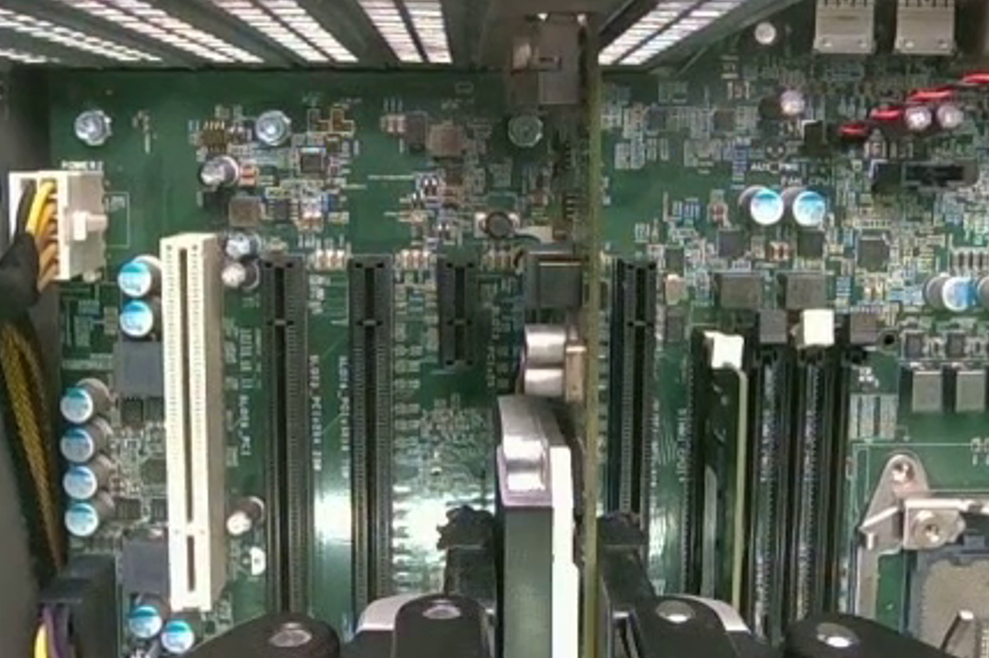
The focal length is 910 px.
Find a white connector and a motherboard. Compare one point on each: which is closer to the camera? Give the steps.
White connector: at (79, 185), depth ≈ 19.7 cm
Motherboard: at (904, 317), depth ≈ 21.8 cm
Comparison: 19.7 < 21.8
Closer: white connector
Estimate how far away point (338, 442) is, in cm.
21.7
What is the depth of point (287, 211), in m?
0.213
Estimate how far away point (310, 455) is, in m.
0.217
